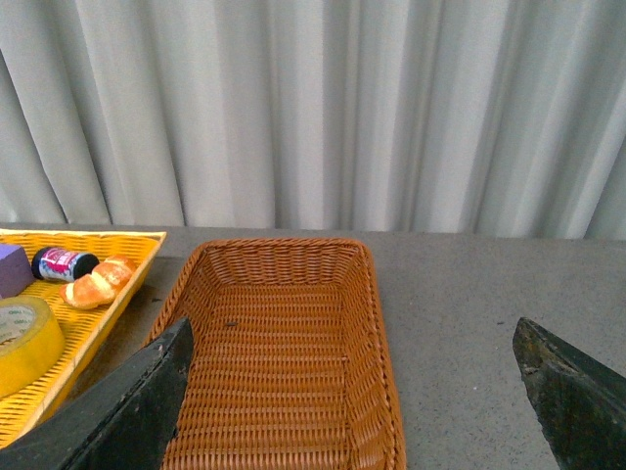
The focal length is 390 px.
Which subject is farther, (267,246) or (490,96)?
(490,96)

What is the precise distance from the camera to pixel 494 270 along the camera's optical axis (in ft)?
2.024

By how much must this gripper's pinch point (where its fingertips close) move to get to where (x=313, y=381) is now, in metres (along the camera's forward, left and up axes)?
(0.313, 0.008, -0.128)

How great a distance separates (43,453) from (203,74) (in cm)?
62.3

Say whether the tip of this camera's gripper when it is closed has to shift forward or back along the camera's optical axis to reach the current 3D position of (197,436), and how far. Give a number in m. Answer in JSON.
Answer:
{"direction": "forward", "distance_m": 0.256}

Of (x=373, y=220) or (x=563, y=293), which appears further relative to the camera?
(x=373, y=220)

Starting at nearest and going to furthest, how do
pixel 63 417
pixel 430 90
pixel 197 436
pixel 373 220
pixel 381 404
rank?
pixel 63 417, pixel 381 404, pixel 197 436, pixel 430 90, pixel 373 220

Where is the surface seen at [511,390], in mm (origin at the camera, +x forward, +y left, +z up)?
(417, -213, -162)

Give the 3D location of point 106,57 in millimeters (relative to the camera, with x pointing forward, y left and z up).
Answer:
(570, 306, 269)

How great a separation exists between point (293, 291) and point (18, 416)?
1.080 feet

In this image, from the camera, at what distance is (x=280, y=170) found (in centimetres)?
70.8

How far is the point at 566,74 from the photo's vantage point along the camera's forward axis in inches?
22.26

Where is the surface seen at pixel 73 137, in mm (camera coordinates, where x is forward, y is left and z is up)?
(656, 407, 174)

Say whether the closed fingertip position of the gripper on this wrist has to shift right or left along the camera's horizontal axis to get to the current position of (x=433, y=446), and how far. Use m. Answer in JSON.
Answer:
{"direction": "right", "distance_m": 0.104}

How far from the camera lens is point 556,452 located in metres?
0.085

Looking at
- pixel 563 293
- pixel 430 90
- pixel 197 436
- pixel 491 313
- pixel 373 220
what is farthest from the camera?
pixel 373 220

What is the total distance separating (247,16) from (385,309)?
463 millimetres

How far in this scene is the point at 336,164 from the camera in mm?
689

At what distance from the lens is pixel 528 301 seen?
0.549m

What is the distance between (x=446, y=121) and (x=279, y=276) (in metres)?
0.375

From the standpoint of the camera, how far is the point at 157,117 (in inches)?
25.24

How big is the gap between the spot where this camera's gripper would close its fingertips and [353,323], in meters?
0.371

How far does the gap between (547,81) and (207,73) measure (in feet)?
1.695

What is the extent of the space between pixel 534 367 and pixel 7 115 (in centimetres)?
80.7

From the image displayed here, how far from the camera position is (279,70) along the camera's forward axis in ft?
2.026

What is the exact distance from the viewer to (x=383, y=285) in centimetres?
57.9

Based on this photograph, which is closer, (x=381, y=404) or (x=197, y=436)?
(x=381, y=404)
